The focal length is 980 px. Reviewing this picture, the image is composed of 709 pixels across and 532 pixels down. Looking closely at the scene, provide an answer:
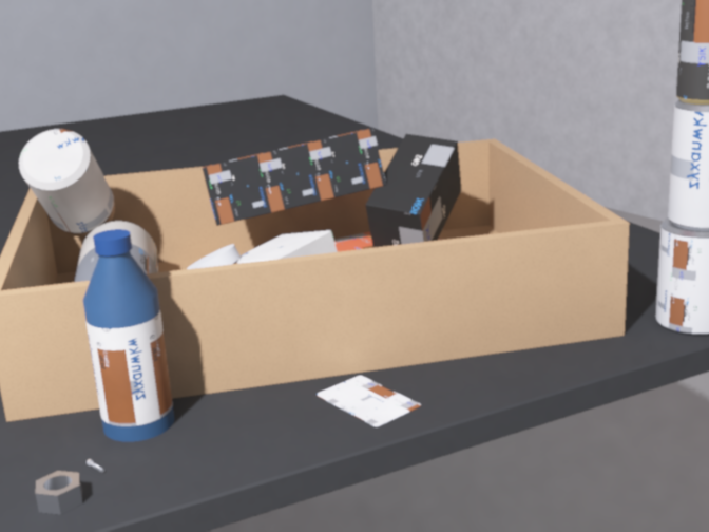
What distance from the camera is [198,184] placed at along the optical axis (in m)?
1.247

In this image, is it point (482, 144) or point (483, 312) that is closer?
point (483, 312)

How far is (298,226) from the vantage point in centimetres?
129.1

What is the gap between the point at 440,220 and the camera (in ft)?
3.758

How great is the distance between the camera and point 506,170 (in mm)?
1247

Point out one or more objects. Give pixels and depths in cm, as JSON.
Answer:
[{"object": "bottle", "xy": [127, 343], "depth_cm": 81.2}, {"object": "box", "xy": [293, 176], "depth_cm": 109.9}, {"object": "nut", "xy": [58, 492], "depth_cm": 74.2}, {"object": "can", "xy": [706, 165], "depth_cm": 91.8}]

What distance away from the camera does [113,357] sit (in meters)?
0.816

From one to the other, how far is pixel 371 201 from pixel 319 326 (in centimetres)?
22.6

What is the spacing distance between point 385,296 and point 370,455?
0.563ft

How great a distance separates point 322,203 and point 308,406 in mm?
455

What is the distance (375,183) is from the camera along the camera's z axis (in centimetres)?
111.0

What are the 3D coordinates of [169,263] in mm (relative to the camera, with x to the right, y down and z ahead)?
(-238, -3, 1265)

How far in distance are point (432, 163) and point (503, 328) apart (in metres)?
0.254

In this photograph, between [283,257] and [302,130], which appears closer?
[283,257]

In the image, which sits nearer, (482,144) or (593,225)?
(593,225)

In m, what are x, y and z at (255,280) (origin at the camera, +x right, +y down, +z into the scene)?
(-0.090, 0.013, 0.893)

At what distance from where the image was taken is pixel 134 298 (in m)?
0.807

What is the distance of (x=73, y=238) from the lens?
123.8cm
